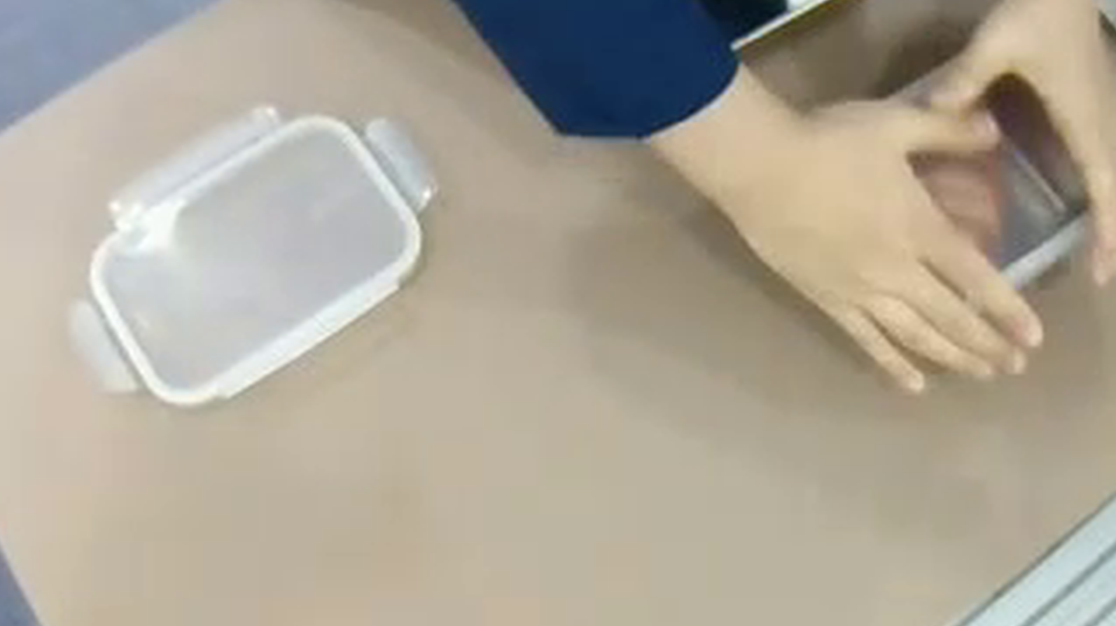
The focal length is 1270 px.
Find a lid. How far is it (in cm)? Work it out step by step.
Pixel: (274, 229)
Edges: (114, 337), (379, 161)
Size in the image = √((379 − 114)² + (337 − 161)²) = 318 px
Actual size ≈ 19.3 cm
Distance from the camera = focal length × actual size / size in the image = 1270 × 19.3 / 318 = 77.1 cm
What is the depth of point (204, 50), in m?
0.775
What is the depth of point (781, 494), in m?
0.722
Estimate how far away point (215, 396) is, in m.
0.701
